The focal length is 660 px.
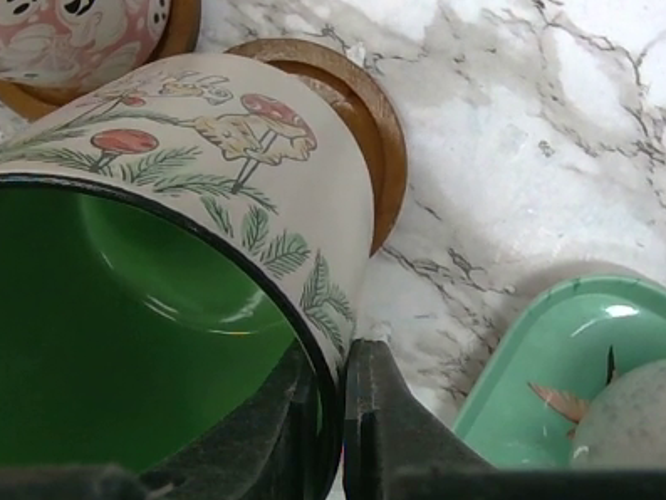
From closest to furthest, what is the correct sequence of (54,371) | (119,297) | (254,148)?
(254,148), (54,371), (119,297)

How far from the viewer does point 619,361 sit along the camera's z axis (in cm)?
28.2

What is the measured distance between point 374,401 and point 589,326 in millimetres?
210

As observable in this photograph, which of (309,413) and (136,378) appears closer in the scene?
(309,413)

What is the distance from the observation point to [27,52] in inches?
8.73

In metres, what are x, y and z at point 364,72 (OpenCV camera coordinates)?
(0.013, -0.072, 0.272)

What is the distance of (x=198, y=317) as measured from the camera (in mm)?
222

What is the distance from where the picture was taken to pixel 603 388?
0.285 m

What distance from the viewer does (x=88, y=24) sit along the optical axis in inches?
9.14

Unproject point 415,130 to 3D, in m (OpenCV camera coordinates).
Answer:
(0.036, -0.052, 0.287)

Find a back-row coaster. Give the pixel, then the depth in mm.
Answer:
(373, 138), 279 mm

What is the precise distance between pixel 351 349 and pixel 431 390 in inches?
6.97

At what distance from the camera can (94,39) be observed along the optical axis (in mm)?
242

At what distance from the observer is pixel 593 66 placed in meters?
0.274

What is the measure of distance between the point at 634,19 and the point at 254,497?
0.892 feet

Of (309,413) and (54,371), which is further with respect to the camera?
(54,371)

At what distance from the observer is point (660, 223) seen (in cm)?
27.6
